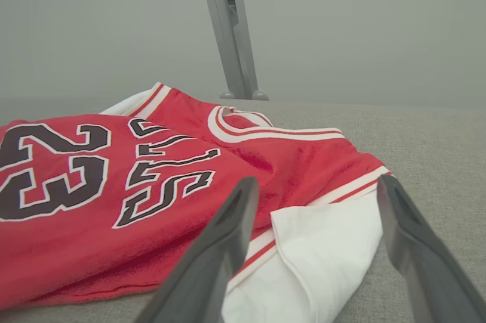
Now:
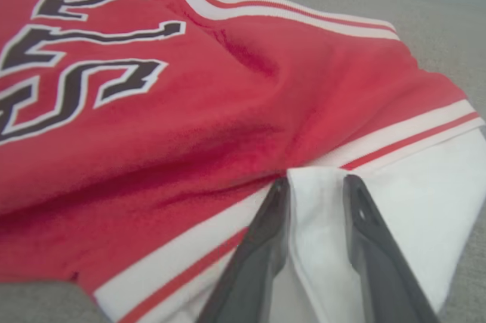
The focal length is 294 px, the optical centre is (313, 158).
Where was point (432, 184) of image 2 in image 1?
[365, 214]
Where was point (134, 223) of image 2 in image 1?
hidden
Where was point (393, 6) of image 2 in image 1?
[342, 113]
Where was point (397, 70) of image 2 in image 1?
[340, 154]
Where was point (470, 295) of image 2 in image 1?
[390, 270]
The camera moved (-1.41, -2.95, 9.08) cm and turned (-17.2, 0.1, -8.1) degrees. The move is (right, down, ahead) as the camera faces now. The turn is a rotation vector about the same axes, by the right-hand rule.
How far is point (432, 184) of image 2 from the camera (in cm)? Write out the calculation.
In image 1: (365, 214)
Lens distortion: small
With the camera's turn undone = (365, 214) rotated by (17.2, -0.1, 8.1) degrees = (362, 132)
Disparity in x = 362 − 432 = -70 px
Pixels from centre = 362 − 313 = 49 px
Depth = (focal length × move right − pixels from centre × move ahead) / disparity = (294 × (-1.41) − 49 × 9.08) / (-70) = (-414.54 − 444.92) / (-70) = -859.46 / (-70) = 12.3 cm
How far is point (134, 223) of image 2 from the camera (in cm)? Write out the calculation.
In image 1: hidden, so can't triangulate
Depth ≈ 9.2 cm
